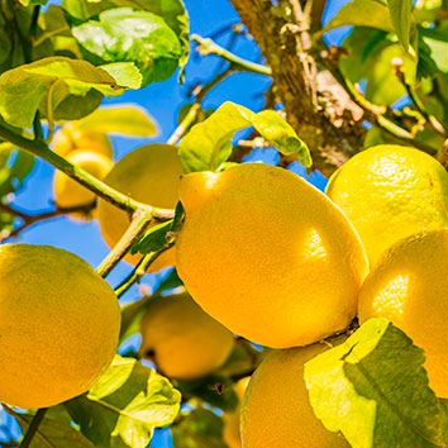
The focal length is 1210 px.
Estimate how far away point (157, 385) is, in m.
0.576
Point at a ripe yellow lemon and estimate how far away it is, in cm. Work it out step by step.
Position in the image: (270, 255)
Edge pixels: (184, 181), (348, 323)
Span in pixels = sqrt((348 - 184)^2 + (323 - 181)^2) = 217 px
Actual span ≈ 8.0 cm
Distance = focal length * actual span / span in pixels = 1210 * 8.0 / 217 = 44.6 cm
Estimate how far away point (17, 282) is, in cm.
46.9
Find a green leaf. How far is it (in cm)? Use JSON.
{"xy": [377, 395], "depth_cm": 39.5}
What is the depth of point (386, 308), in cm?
42.6
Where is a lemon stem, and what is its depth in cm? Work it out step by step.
Position in the image: (125, 241)
Edge pixels: (100, 275), (148, 210)
Span in pixels = sqrt((148 - 100)^2 + (275 - 210)^2) = 81 px
Actual span ≈ 3.4 cm
Distance = focal length * actual span / span in pixels = 1210 * 3.4 / 81 = 50.8 cm
